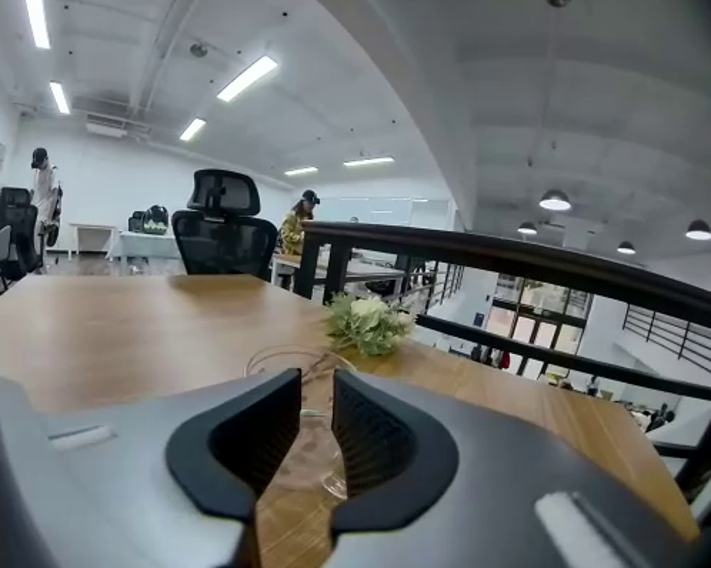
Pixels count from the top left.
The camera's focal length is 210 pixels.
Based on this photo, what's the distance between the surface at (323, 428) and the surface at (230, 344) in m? 0.22 metres
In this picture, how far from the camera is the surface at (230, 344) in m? Around 0.32 metres.
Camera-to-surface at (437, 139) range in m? It's 2.03 metres away.
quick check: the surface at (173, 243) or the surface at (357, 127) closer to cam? Should be the surface at (173, 243).
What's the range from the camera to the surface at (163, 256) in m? 2.06 metres from the camera.
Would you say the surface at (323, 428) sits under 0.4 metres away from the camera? Yes.
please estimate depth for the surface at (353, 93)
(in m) 3.16 metres, roughly.
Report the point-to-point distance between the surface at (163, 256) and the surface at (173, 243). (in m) Around 0.22 metres.
